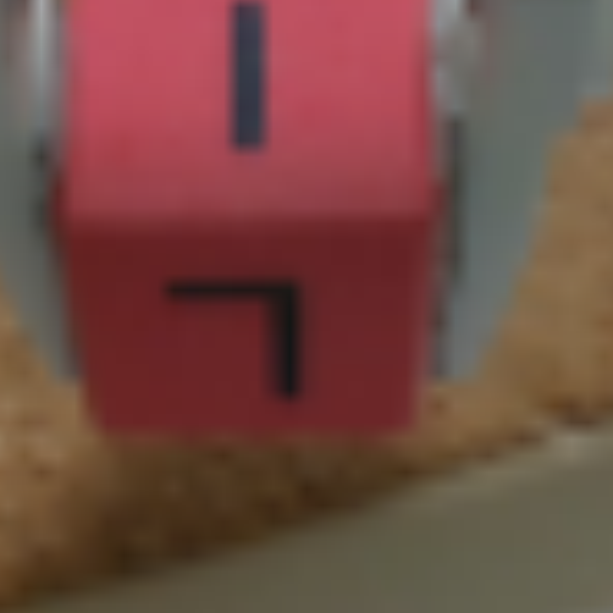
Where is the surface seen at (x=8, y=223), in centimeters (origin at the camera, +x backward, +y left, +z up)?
(-18.1, 3.1, 0.9)

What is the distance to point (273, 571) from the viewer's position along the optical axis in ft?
0.702

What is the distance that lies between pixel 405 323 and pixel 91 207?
0.038 meters

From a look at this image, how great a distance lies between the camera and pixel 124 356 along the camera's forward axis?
0.193m

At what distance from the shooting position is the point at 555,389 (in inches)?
8.93

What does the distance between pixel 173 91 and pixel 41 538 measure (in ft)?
0.195

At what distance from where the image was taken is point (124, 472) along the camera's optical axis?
212 millimetres

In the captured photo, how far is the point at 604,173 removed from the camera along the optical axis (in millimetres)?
263

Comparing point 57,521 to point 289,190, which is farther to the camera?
point 57,521

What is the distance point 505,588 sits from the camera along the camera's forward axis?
0.238 m

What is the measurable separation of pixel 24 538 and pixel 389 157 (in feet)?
0.220

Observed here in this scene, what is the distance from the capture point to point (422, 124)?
0.567 feet

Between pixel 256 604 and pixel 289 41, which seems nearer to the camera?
pixel 289 41

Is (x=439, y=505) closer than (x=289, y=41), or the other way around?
(x=289, y=41)

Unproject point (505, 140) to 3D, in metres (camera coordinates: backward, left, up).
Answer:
(-0.174, -0.020, 0.017)

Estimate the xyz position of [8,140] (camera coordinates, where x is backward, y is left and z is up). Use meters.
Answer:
(-0.170, 0.029, 0.016)

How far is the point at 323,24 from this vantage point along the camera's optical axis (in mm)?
177

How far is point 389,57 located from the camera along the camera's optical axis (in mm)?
175

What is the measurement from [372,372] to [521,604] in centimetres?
6.2

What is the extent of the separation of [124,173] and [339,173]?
0.021m
